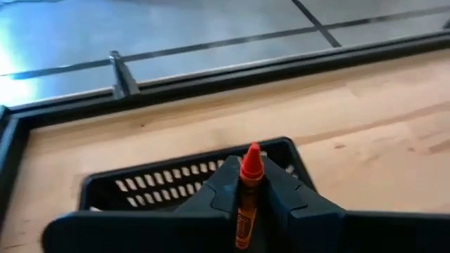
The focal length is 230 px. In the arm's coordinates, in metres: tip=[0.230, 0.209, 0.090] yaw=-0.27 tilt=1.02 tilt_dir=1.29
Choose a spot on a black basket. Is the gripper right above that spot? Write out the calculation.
Black basket: pixel (152, 186)
Spot straight below the gripper: (236, 228)
Error right in the picture ≈ -0.068 m
Error up in the picture ≈ 0.023 m
Picture right, in the arm's axes = (cos(yaw), sin(yaw)) = (cos(-0.27), sin(-0.27)) = (0.964, -0.267)
Picture up, in the arm's axes = (-sin(yaw), cos(yaw)) = (0.267, 0.964)
Move = error right × picture right + error up × picture up = -0.068 × (0.964, -0.267) + 0.023 × (0.267, 0.964) = (-0.059, 0.040) m
Target = tip + move = (0.230, 0.209) + (-0.059, 0.040) = (0.171, 0.249) m
Length of the move = √((-0.059)² + 0.040²) = 0.071 m
Lined up (within 0.02 m)? 0.071 ≥ 0.02, so no
